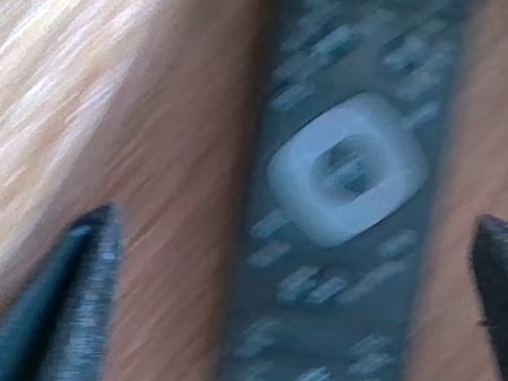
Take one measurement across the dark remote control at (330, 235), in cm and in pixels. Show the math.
True size ≈ 4.4 cm
Edges: (245, 221), (423, 252)
Apparent size = √((423 - 245)² + (252 - 221)²) = 181 px
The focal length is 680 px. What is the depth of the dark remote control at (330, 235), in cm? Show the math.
Distance from the camera = focal length × true size / apparent size = 680 × 4.4 / 181 = 16.5 cm
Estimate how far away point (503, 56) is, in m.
0.18
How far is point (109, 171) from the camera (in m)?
0.18
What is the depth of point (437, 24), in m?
0.16
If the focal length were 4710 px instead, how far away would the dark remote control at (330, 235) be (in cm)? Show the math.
Distance from the camera = focal length × true size / apparent size = 4710 × 4.4 / 181 = 114.5 cm
